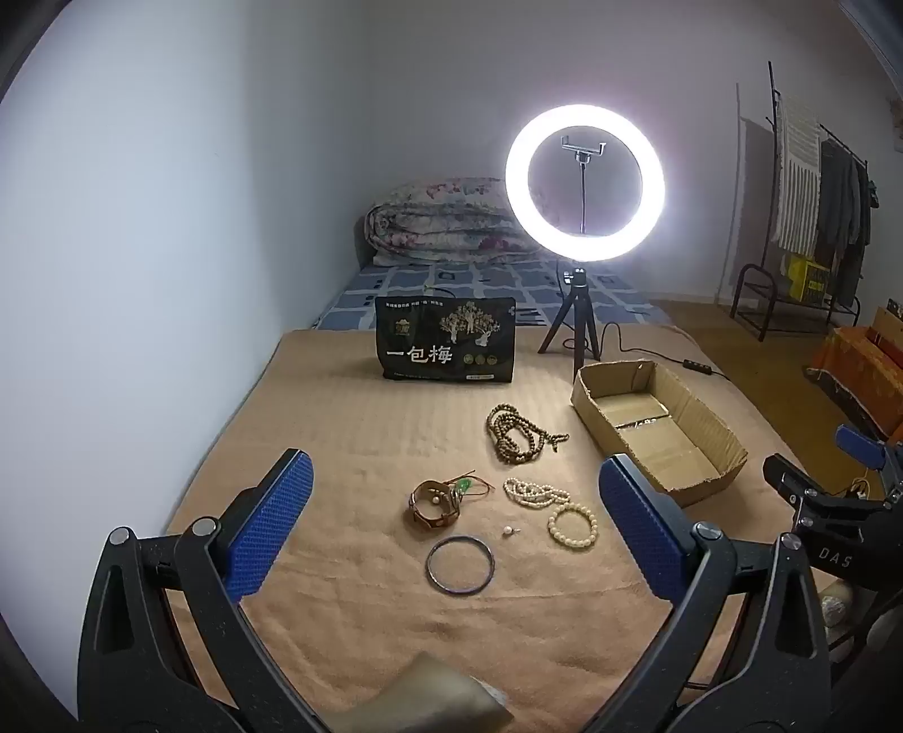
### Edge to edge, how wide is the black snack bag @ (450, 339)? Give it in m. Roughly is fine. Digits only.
0.14

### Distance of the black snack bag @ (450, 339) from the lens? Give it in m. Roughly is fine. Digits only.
0.57

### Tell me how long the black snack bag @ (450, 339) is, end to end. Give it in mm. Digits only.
231

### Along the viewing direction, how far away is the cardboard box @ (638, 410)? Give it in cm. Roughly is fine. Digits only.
50

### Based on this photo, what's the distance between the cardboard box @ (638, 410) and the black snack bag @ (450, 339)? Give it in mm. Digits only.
331

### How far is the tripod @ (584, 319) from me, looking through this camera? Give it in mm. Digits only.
567

